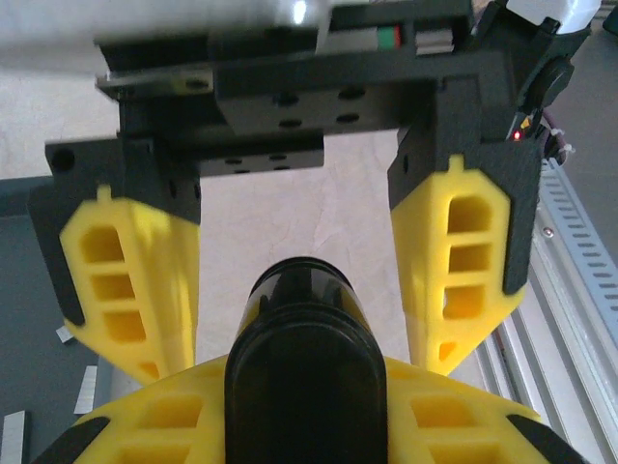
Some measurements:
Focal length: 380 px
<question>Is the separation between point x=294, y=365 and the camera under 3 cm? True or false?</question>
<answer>false</answer>
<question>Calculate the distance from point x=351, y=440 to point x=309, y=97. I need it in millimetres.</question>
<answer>73 mm</answer>
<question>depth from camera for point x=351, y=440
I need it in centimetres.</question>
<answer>6.4 cm</answer>
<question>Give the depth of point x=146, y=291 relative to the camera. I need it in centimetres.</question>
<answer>9.8 cm</answer>
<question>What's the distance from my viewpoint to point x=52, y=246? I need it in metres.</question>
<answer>0.096 m</answer>
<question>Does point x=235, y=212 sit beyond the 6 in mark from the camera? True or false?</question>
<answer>true</answer>
